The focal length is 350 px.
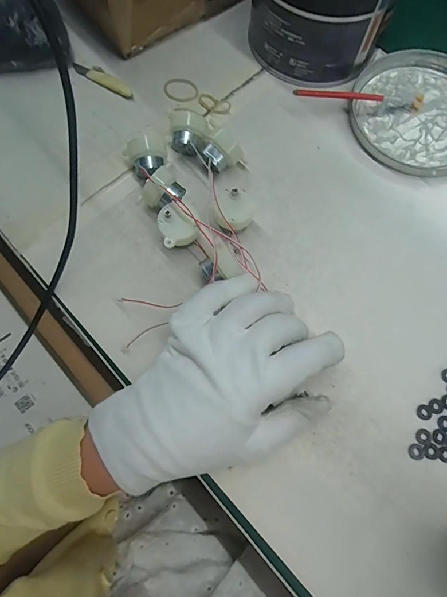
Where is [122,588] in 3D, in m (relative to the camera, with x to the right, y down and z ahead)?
(-0.088, 0.250, 0.306)

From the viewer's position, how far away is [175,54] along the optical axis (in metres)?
0.350

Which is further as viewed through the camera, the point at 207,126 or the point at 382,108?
the point at 382,108

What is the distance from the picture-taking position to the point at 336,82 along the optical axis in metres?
0.334

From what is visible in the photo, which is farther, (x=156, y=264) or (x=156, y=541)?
(x=156, y=541)

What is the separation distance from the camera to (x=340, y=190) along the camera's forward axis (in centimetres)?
30.4

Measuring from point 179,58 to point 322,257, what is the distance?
24.4 centimetres

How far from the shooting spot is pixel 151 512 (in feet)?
1.180

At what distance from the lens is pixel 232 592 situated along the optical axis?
0.315m

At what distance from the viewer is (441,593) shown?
8.66 inches

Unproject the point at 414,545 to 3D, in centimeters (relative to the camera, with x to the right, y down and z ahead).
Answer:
(12.3, 15.9, 22.8)

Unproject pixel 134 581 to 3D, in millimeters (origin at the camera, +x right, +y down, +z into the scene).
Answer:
(-78, 248, 311)

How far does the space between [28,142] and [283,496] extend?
36.8cm

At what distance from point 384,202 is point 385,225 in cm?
2.1

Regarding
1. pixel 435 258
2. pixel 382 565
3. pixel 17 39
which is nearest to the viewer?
pixel 382 565

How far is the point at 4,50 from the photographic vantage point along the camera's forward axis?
0.326 m

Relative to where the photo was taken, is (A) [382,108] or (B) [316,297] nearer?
(B) [316,297]

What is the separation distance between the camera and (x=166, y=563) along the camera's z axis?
1.059ft

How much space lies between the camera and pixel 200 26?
36.0 centimetres

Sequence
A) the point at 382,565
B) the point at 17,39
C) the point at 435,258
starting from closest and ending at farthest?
the point at 382,565
the point at 435,258
the point at 17,39

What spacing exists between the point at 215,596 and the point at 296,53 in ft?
1.587

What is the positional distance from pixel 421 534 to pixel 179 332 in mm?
204

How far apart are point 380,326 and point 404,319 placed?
0.020 metres
